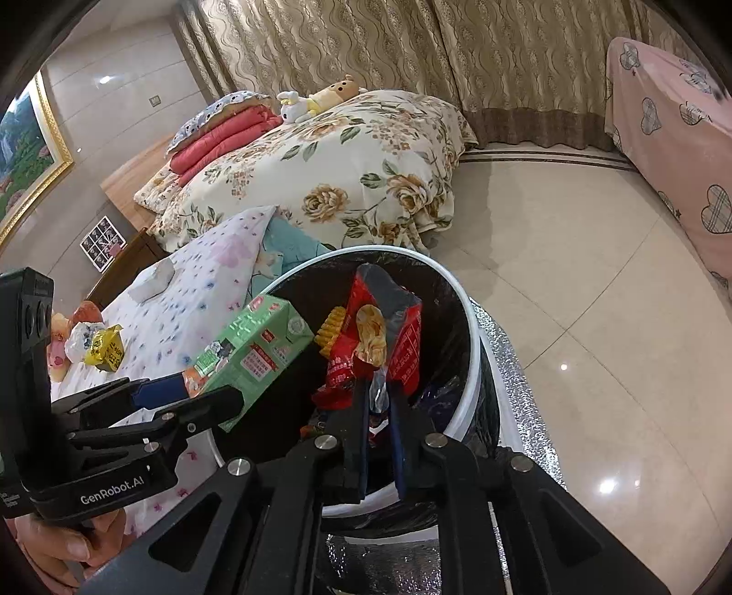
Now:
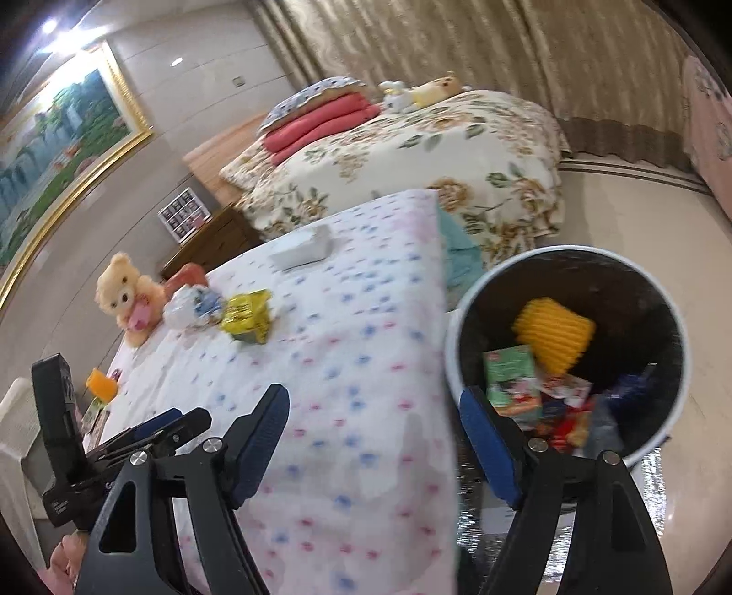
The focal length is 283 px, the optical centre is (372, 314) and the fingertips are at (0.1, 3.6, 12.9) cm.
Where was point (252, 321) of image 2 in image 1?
[104, 354]
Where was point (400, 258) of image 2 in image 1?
[199, 286]
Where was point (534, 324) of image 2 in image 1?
[325, 337]
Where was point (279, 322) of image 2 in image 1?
[126, 352]
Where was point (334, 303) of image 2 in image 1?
[155, 333]
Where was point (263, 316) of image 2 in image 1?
[114, 348]
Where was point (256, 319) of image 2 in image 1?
[107, 351]
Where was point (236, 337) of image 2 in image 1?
[98, 367]
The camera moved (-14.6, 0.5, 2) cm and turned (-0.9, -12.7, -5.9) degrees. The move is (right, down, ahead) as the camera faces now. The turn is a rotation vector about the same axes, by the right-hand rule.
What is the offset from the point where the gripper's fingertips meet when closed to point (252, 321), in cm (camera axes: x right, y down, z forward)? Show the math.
Match in image 1: (104, 354)
Lens distortion: too large to triangulate
Depth ≈ 25.7 cm
Right of the camera ≈ -11.6 cm
Down from the camera ≈ 0.7 cm
Offset = (right, down, depth) - fingertips = (-11.6, 0.7, 25.7) - (0.1, 3.6, 12.9) = (-11.7, -2.9, 12.8) cm
Is that point where the fingertips would close? no
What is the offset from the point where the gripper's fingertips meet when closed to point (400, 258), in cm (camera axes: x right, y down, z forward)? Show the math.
Match in image 1: (199, 286)
Lens distortion: too large to triangulate
Depth ≈ 27.2 cm
Right of the camera ≈ 2.8 cm
Down from the camera ≈ -5.5 cm
Offset = (right, down, depth) - fingertips = (2.8, -5.5, 27.2) - (0.1, 3.6, 12.9) = (2.7, -9.1, 14.3) cm
Is that point where the fingertips would close? no
